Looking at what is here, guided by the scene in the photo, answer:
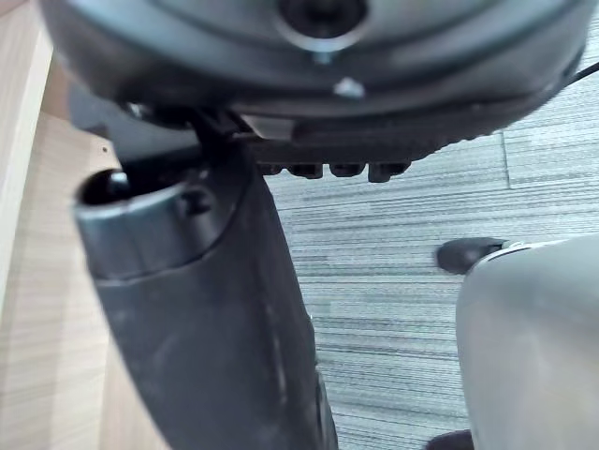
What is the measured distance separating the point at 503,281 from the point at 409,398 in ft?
1.808

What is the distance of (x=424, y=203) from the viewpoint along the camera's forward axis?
0.570 metres

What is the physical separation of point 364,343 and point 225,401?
584mm

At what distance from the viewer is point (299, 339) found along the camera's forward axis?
0.200 feet

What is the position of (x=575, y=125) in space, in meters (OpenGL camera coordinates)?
(0.476, 0.184, -0.494)

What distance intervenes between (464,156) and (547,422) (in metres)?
0.578

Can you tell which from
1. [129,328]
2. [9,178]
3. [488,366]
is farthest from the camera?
[9,178]

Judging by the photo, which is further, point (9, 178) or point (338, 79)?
point (9, 178)

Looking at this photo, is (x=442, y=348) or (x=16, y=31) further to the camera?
(x=442, y=348)

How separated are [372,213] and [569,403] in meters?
0.552

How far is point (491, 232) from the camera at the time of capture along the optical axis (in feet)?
1.709

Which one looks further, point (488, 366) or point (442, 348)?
point (442, 348)

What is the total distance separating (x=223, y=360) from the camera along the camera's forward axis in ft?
0.153

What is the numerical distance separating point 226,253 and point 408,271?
569mm

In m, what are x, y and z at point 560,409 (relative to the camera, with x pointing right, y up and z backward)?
(0.062, -0.044, -0.068)

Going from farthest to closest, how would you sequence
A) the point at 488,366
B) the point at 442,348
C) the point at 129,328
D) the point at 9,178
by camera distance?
1. the point at 442,348
2. the point at 9,178
3. the point at 488,366
4. the point at 129,328

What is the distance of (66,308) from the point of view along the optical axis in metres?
0.604

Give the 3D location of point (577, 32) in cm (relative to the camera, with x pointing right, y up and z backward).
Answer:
(4.5, 3.2, -4.5)

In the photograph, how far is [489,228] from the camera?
52.4 centimetres

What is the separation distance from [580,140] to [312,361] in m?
0.664

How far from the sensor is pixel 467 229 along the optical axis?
536 mm

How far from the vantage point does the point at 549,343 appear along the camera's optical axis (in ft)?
0.244

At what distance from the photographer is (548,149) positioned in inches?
19.87
